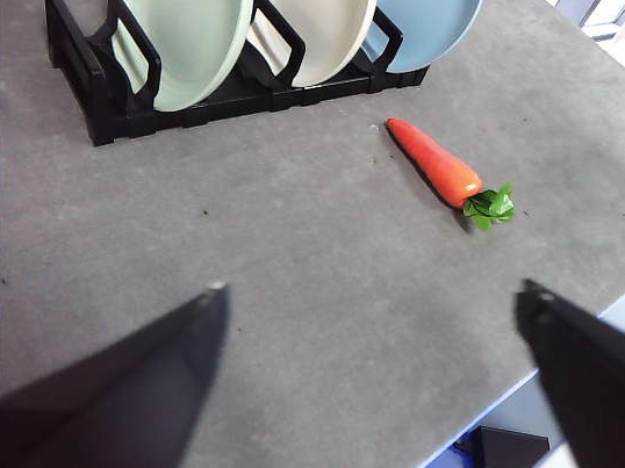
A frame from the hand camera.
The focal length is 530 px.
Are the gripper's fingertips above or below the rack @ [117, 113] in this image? Below.
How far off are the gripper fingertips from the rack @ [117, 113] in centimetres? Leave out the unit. 41.2
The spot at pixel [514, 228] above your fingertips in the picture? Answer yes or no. Yes.
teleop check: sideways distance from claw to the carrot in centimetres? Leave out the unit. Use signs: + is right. 7.9
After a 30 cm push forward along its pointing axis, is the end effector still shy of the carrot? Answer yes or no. Yes.
